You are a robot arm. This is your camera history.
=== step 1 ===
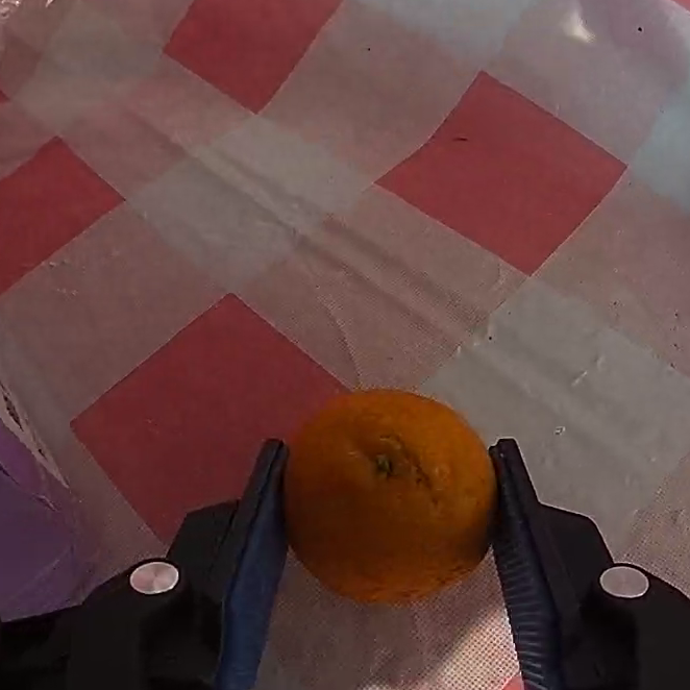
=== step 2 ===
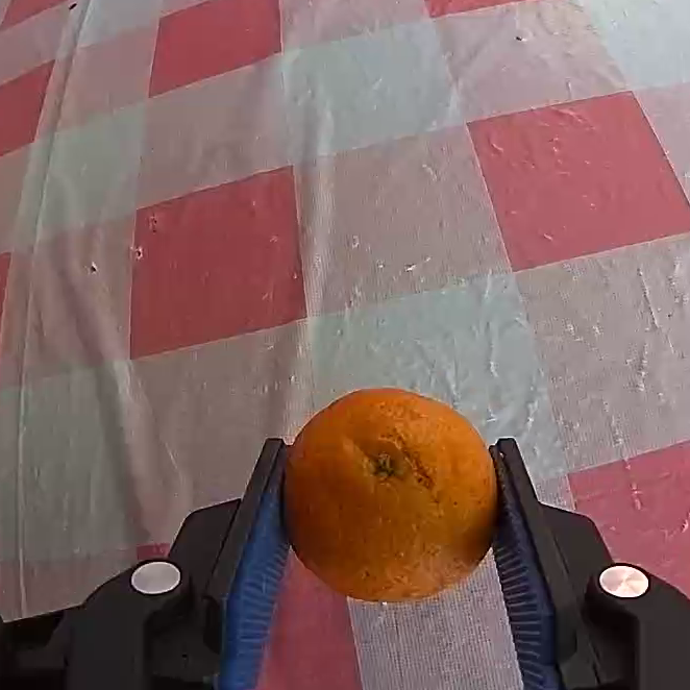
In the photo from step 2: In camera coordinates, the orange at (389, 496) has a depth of 94 millimeters.
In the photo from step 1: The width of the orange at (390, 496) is 35 millimeters.
